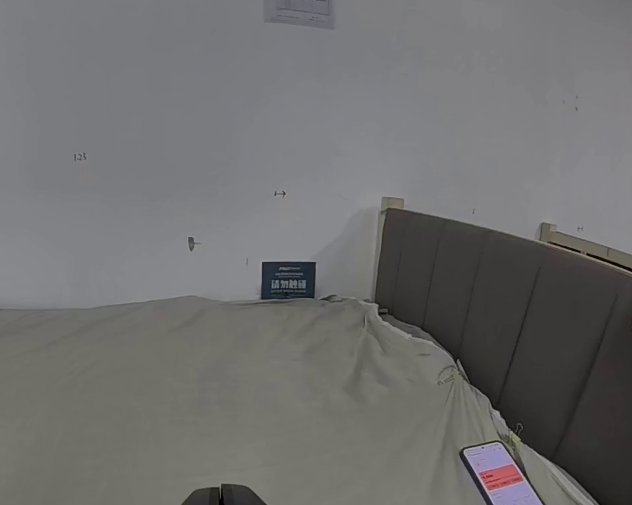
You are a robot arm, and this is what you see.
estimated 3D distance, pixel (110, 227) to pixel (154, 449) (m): 0.80
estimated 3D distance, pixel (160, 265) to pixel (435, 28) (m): 1.27
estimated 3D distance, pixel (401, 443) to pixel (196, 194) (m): 0.89
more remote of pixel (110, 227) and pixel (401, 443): pixel (110, 227)
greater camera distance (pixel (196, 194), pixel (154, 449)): pixel (196, 194)
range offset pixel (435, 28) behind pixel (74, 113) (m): 0.28
